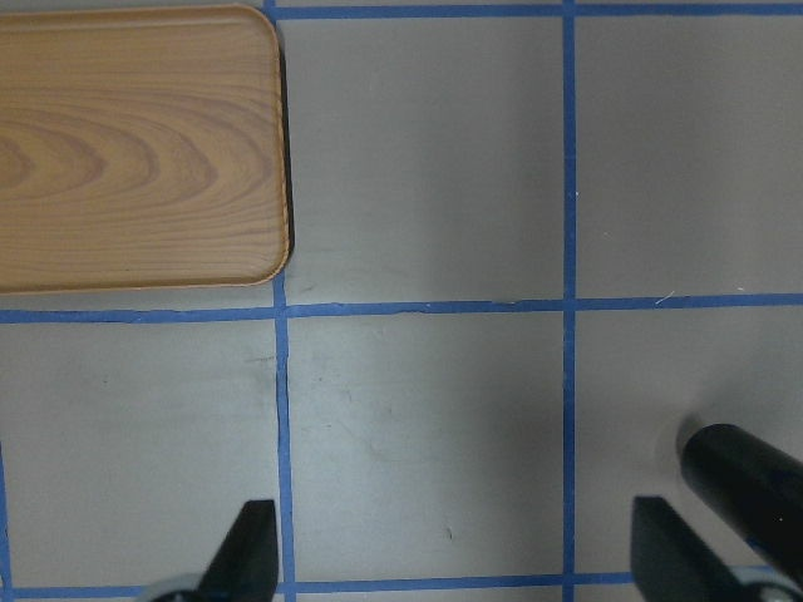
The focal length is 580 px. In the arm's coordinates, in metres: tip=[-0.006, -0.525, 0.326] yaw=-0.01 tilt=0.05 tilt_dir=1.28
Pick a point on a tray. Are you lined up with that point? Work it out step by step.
Tray: pixel (143, 137)
Going straight down, the gripper lands at: (415, 348)
Gap right in the picture: about -0.219 m
Gap up in the picture: about 0.175 m
Picture right, in the arm's axes = (cos(yaw), sin(yaw)) = (cos(-0.01), sin(-0.01)) = (1.000, -0.010)
Picture up, in the arm's axes = (-sin(yaw), cos(yaw)) = (0.010, 1.000)
Move = gap right * picture right + gap up * picture up = -0.219 * (1.000, -0.010) + 0.175 * (0.010, 1.000) = (-0.217, 0.177) m
Target = tip + move = (-0.006, -0.525) + (-0.217, 0.177) = (-0.223, -0.348) m
Length of the move = sqrt((-0.217)^2 + 0.177^2) = 0.280 m
Lined up (within 0.02 m)? 0.280 >= 0.02, so no
